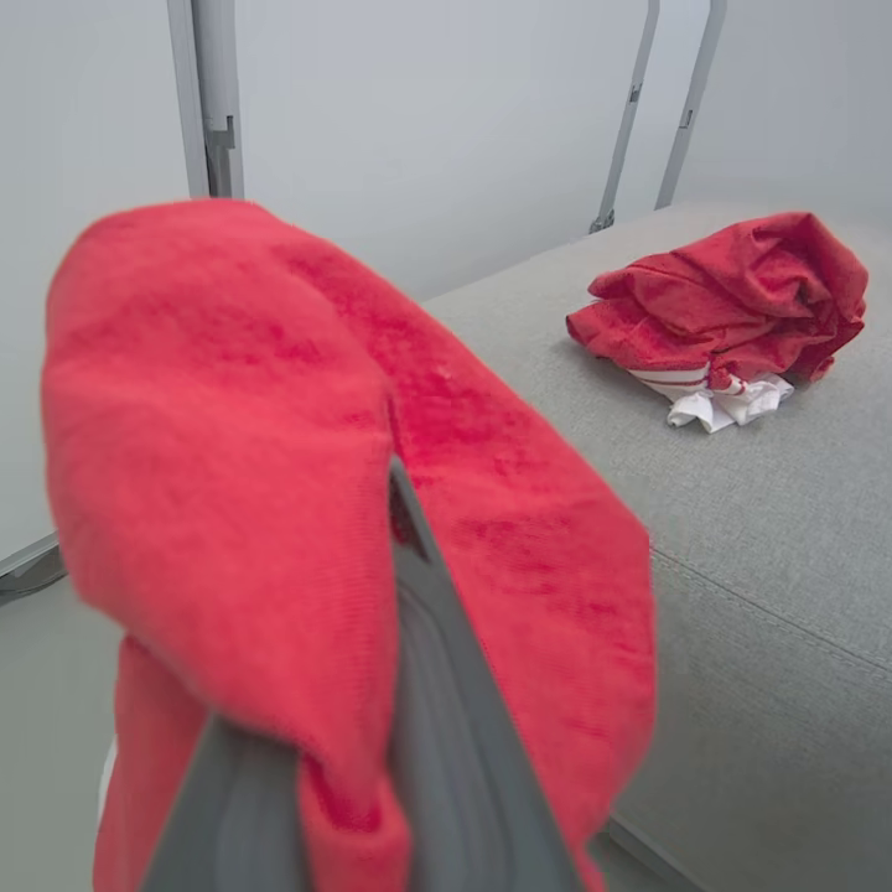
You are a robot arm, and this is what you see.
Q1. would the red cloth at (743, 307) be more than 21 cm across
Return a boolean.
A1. False

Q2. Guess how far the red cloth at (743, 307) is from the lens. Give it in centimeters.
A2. About 39.7 cm.

